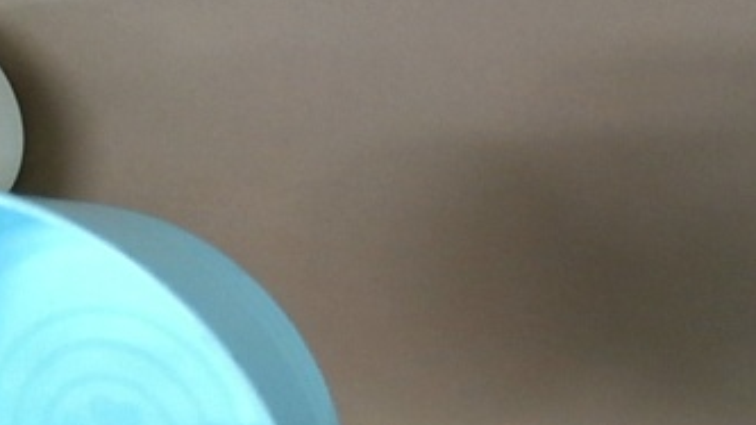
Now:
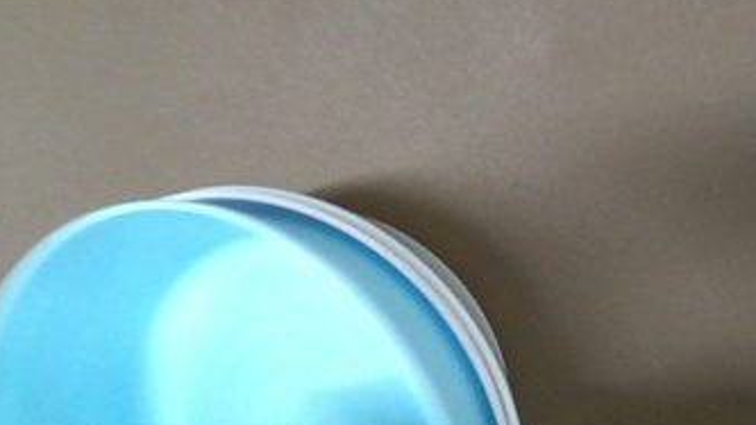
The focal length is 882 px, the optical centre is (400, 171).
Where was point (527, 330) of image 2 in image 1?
[65, 125]
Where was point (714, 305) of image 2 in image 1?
[156, 134]
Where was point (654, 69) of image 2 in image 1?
[146, 2]
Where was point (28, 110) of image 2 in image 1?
out of view
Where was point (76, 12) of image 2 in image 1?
out of view
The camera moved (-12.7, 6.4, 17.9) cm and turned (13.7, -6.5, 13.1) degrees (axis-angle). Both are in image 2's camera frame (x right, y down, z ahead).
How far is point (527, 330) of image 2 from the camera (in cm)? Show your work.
In image 1: (65, 125)
Lens distortion: small
Corrected for the turn = (65, 125) rotated by (-13.7, 6.5, -13.1) degrees = (190, 400)
Disparity in x = 190 - 527 = -337 px
Pixels from centre = 190 - 400 = -210 px
Depth = (focal length · move right - pixels from centre · move ahead) / disparity = (882 · (-12.7) - (-210) · 17.9) / (-337) = (-11201.4 - (-3759)) / (-337) = -7442.4 / (-337) = 22.1 cm
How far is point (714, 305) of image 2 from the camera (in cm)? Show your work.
In image 1: (156, 134)
Lens distortion: small
Corrected for the turn = (156, 134) rotated by (-13.7, 6.5, -13.1) degrees = (278, 389)
Disparity in x = 278 - 714 = -436 px
Pixels from centre = 278 - 400 = -122 px
Depth = (focal length · move right - pixels from centre · move ahead) / disparity = (882 · (-12.7) - (-122) · 17.9) / (-436) = (-11201.4 - (-2183.8)) / (-436) = -9017.6 / (-436) = 20.7 cm
